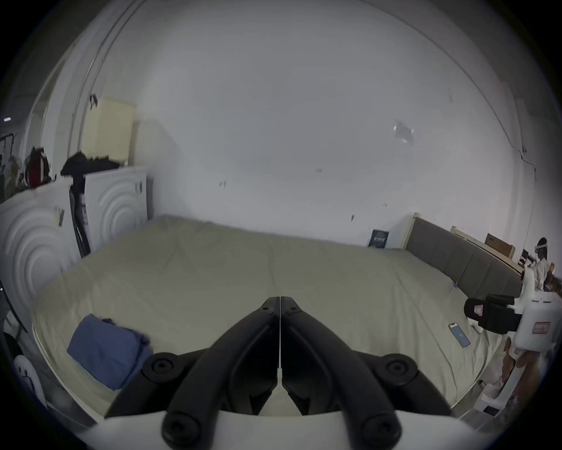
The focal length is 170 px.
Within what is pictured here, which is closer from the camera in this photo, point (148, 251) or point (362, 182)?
point (148, 251)

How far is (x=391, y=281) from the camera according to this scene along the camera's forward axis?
2.473 feet

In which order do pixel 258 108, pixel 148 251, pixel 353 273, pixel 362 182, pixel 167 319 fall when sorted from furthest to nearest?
pixel 362 182
pixel 258 108
pixel 353 273
pixel 148 251
pixel 167 319

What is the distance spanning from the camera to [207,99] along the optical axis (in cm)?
93.2

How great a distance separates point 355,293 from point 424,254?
779 mm

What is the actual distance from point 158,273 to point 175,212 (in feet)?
2.420

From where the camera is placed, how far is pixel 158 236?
83.0 centimetres

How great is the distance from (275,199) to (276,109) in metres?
0.644

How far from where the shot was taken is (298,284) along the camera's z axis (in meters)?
0.677

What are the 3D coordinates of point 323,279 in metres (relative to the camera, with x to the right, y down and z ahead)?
(0.200, 0.254, 0.747)

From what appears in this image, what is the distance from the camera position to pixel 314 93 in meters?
0.957

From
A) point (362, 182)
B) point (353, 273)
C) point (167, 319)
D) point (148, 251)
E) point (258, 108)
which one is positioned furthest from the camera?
point (362, 182)

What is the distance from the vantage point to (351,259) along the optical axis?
1.001 metres

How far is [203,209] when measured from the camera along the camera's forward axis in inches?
44.75

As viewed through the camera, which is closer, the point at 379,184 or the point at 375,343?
the point at 375,343

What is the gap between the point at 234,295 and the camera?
53.9 cm

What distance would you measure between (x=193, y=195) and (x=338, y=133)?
1.131 metres

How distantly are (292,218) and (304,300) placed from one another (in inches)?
26.91

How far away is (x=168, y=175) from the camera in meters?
1.060

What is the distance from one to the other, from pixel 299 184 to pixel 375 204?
2.061 ft

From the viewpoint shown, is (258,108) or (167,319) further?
(258,108)

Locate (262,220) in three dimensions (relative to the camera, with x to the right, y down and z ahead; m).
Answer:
(-0.130, -0.031, 1.174)

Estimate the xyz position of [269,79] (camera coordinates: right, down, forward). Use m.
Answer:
(-0.081, -1.058, 0.915)
